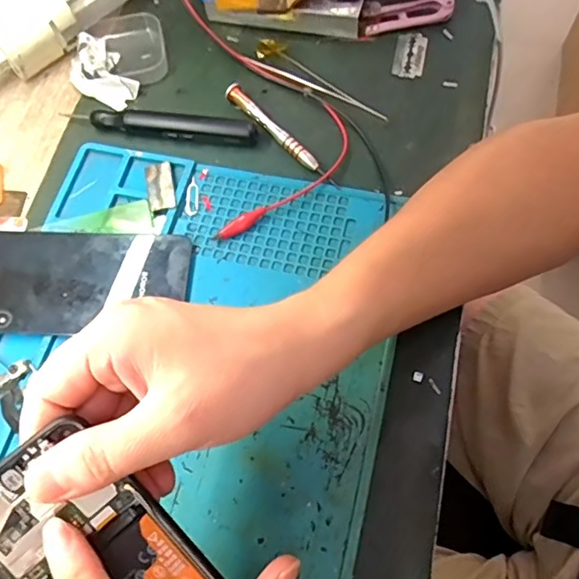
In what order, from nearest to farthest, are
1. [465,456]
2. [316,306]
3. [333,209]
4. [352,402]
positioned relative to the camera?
[316,306]
[352,402]
[333,209]
[465,456]

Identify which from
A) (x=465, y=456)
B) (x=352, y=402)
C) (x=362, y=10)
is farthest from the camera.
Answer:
(x=465, y=456)

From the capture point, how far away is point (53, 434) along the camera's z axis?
0.697 feet

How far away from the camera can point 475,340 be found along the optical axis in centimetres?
57.4

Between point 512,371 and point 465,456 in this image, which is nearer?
point 512,371

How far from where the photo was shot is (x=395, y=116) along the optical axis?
39.2cm

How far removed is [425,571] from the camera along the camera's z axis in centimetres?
27.5

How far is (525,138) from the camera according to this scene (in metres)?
0.294

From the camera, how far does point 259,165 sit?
15.24 inches

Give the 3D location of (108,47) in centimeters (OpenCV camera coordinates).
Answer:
(-14.7, -19.6, 43.5)

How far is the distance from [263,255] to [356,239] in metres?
0.062

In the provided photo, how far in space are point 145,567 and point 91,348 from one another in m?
0.093

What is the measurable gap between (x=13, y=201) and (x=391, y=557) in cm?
34.3

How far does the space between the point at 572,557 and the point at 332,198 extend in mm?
355

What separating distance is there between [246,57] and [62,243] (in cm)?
20.0

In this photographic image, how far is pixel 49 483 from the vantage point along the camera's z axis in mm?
199

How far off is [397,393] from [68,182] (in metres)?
0.272

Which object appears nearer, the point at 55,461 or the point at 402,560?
the point at 55,461

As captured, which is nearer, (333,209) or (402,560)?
(402,560)

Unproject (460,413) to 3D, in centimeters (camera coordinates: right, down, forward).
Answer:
(19.0, 13.7, 59.3)

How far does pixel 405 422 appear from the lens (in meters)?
0.306

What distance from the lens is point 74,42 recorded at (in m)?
0.429

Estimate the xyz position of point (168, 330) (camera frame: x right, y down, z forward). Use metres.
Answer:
(-0.048, 0.016, 0.209)
